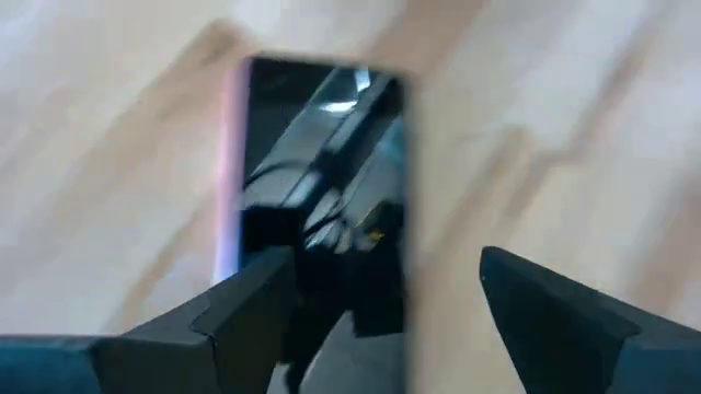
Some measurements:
The direct distance between the phone at (318, 174) and the spot at pixel (621, 35) works out to 19.3 cm.
When the spot at pixel (621, 35) and the spot at pixel (356, 31) are compared by camera distance, the farther is the spot at pixel (621, 35).
distance from the spot at pixel (656, 174) to the spot at pixel (206, 170) is roughly 22.8 cm
